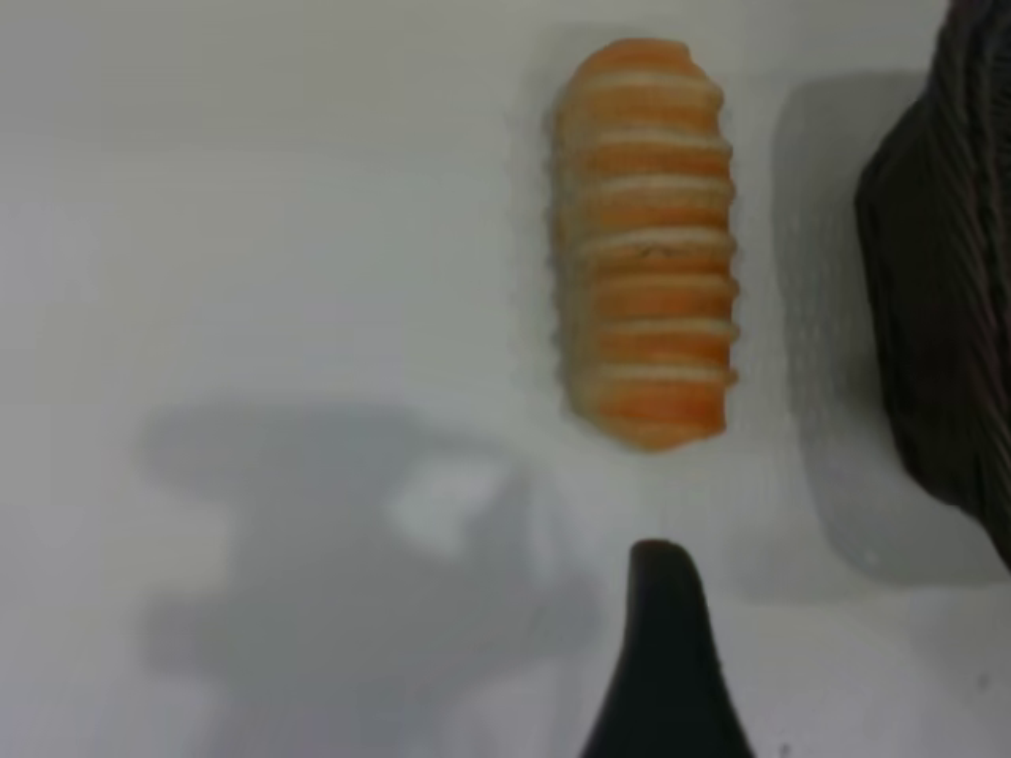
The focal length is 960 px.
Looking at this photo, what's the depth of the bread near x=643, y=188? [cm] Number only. 33.8
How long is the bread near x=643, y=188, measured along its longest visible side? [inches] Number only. 5.9
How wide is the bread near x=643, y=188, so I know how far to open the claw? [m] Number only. 0.065
